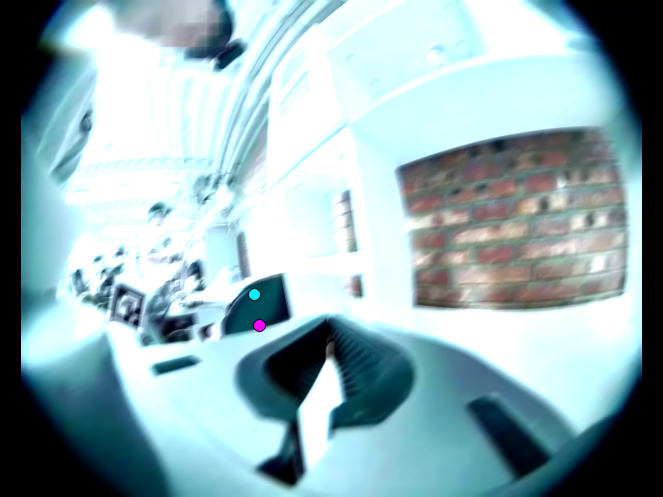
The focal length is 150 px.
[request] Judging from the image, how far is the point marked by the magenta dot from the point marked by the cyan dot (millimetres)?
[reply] 99
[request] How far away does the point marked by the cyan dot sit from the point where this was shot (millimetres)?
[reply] 376
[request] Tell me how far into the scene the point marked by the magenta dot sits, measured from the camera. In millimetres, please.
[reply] 378
